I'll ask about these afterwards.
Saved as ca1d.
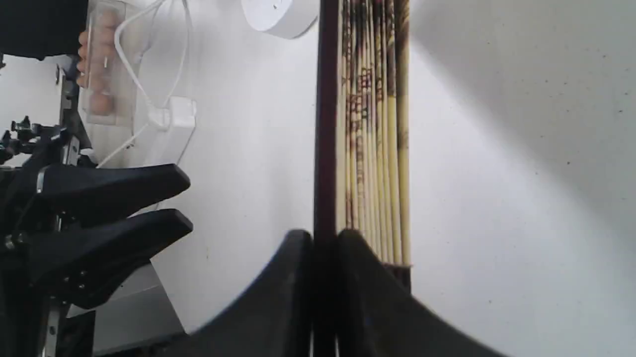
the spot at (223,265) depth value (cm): 55.4
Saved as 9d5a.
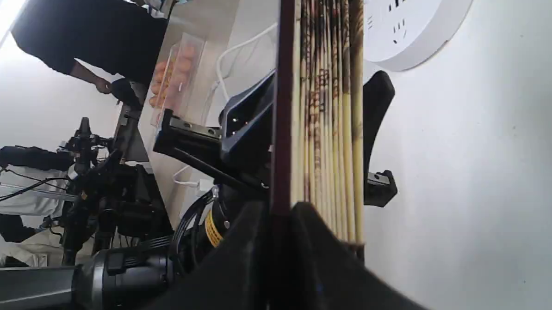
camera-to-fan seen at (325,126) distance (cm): 12.6
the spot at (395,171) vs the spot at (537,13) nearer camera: spot at (537,13)
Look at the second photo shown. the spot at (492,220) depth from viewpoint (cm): 31.4
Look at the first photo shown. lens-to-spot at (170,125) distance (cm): 65.0
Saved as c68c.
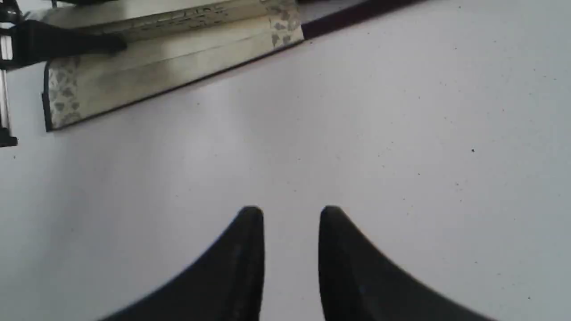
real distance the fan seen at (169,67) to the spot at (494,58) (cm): 20.6
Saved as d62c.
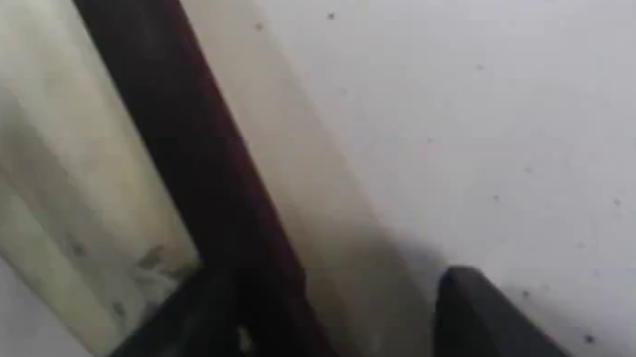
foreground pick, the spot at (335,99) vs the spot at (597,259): spot at (597,259)
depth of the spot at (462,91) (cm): 11.4
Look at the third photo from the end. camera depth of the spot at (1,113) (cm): 310.5
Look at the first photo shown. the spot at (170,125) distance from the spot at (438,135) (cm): 47.7
